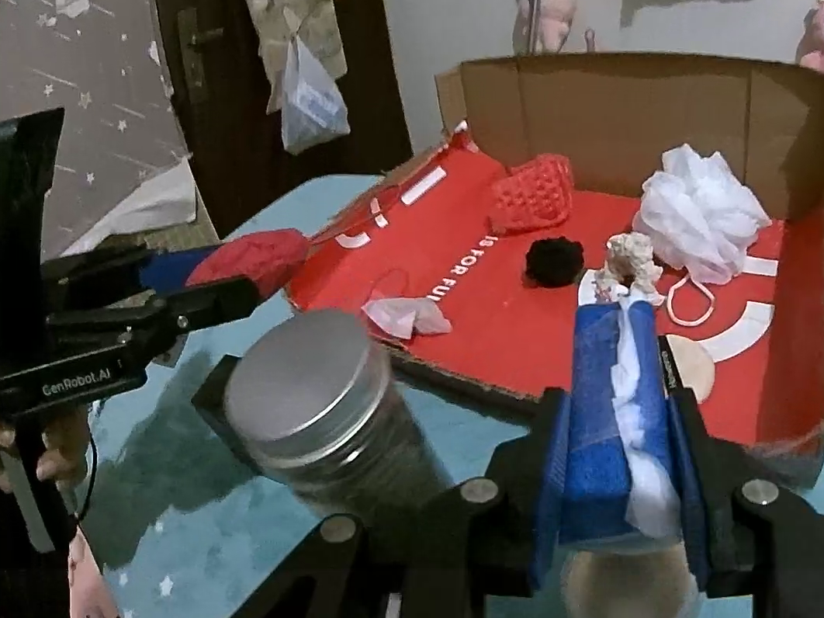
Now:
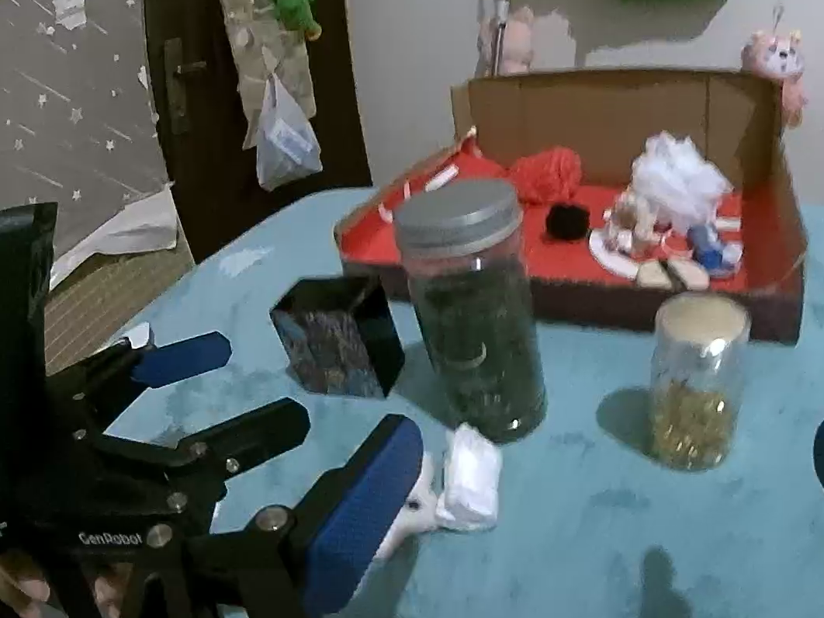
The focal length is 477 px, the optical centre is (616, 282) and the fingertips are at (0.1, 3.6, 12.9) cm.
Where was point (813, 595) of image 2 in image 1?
out of view
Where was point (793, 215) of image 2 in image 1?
out of view
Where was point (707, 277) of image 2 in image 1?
[712, 369]
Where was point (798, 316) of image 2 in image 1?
[815, 470]
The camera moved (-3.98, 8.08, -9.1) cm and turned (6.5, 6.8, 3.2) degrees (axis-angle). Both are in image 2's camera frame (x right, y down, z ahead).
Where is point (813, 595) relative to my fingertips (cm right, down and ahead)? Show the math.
Same point in image 1: out of view, so can't triangulate
Depth ~ 15.4 cm
Right of the camera ~ 8.2 cm
Down from the camera ~ 12.9 cm
From the fingertips = (right, down, depth) - fingertips = (8.2, 12.9, 15.4) - (0.1, 3.6, 12.9) = (8.1, 9.3, 2.5) cm
If I closed now, would that point be between the fingertips? no
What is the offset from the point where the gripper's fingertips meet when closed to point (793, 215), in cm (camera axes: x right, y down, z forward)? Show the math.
Same point in image 1: out of view, so can't triangulate
Depth ~ 31.2 cm
Right of the camera ~ 12.2 cm
Down from the camera ~ -4.6 cm
From the fingertips = (right, down, depth) - fingertips = (12.2, -4.6, 31.2) - (0.1, 3.6, 12.9) = (12.1, -8.2, 18.3) cm
If I closed now, would that point be between the fingertips? no
